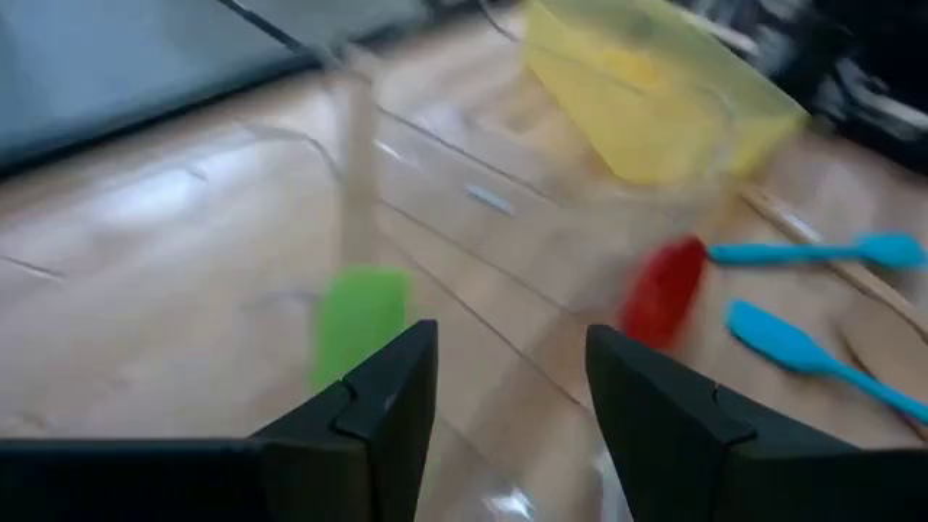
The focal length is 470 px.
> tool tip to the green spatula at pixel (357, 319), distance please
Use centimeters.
The green spatula at pixel (357, 319) is located 10.6 cm from the end effector's fingertips.
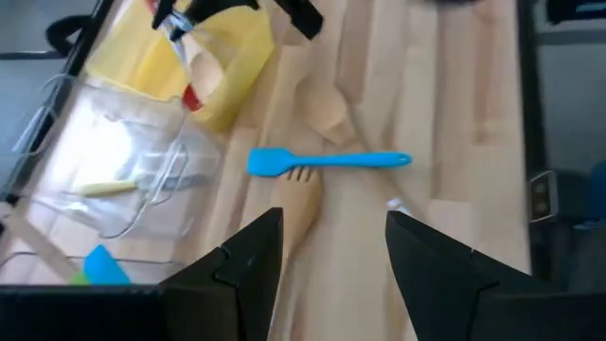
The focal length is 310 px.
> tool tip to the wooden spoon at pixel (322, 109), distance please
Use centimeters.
The wooden spoon at pixel (322, 109) is located 32.3 cm from the end effector's fingertips.
